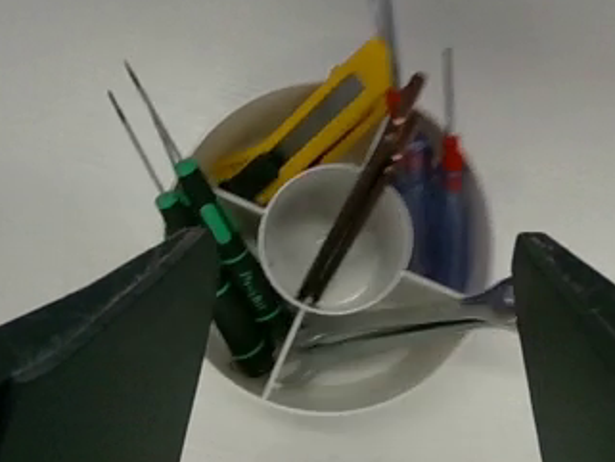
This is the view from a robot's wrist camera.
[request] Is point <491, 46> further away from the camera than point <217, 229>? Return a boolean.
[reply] true
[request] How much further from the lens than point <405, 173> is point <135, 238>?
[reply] 4.0 inches
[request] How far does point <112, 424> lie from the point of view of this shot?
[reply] 4.0 inches
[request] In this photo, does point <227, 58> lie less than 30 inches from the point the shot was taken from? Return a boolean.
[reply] true
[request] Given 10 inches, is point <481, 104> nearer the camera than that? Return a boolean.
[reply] false
